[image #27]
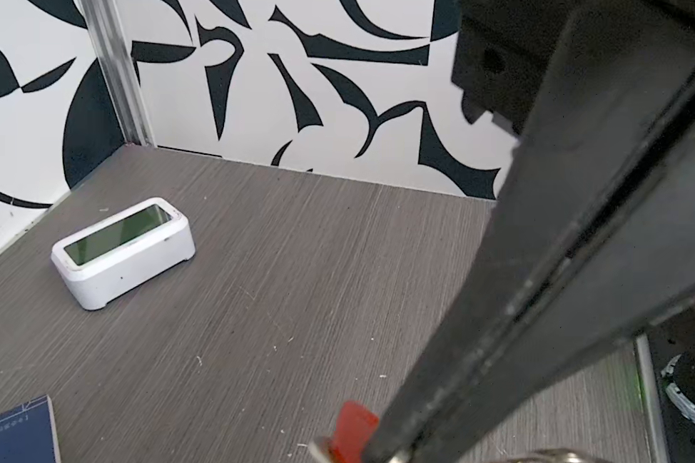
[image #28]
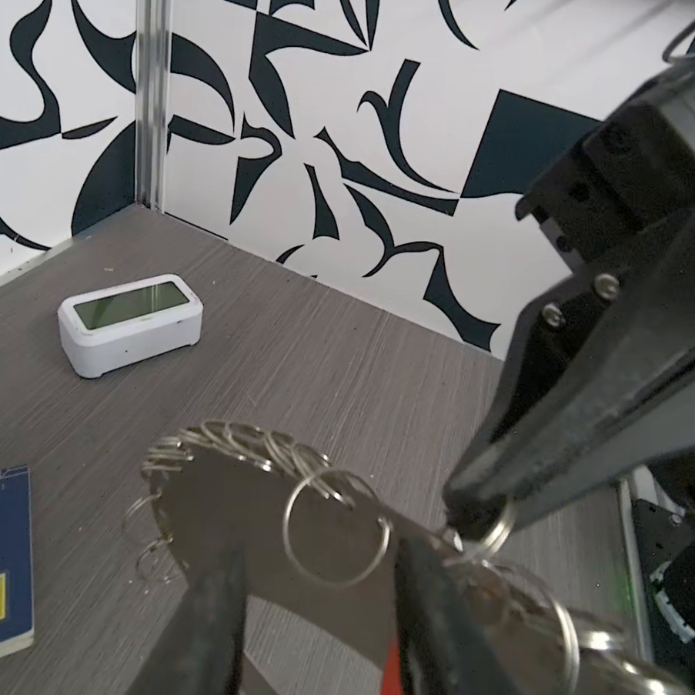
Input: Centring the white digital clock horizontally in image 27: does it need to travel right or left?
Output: Right
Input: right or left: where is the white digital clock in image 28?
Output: Left
